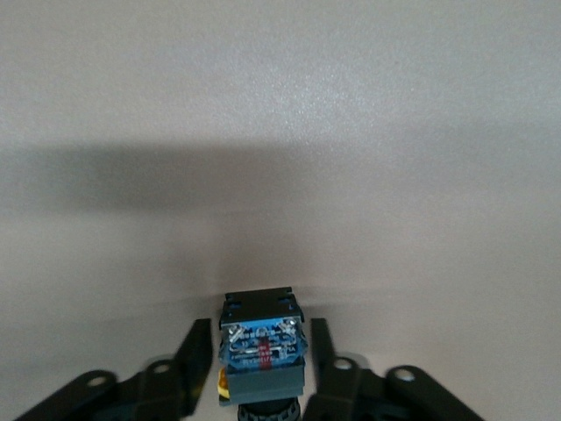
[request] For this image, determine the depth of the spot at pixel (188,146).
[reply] 5.6 inches
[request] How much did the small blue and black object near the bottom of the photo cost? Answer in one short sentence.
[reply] I can't tell its price from the photo.
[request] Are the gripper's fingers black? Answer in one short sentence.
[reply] Yes, the gripper's fingers are black.
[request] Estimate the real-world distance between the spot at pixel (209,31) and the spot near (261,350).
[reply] 5.2 inches
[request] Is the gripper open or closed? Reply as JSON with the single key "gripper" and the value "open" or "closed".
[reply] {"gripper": "open"}
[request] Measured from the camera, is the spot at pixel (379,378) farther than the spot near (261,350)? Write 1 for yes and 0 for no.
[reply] 0
